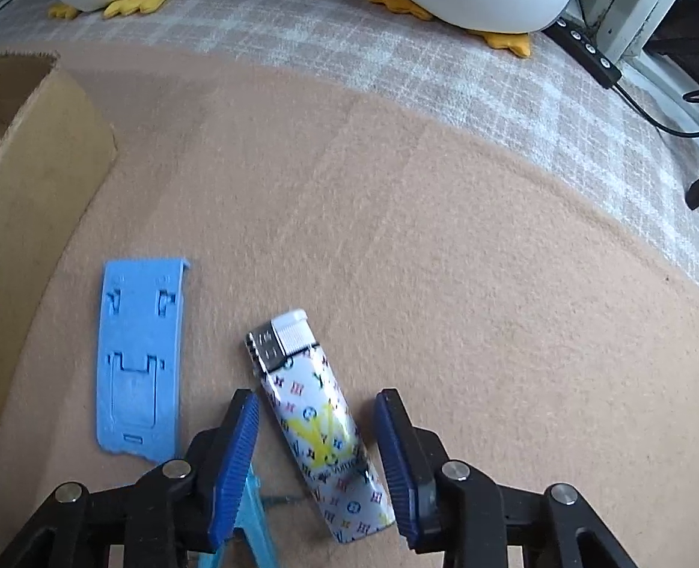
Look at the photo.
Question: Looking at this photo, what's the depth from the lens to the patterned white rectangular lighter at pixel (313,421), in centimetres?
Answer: 11.3 centimetres.

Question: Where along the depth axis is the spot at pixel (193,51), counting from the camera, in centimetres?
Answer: 17.2 centimetres.

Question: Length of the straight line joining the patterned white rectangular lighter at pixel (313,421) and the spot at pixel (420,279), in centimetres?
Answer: 6.5 centimetres.

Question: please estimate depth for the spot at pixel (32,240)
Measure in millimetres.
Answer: 108 millimetres.

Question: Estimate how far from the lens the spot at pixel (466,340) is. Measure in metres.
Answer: 0.133 metres.

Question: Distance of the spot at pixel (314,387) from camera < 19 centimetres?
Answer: Yep.

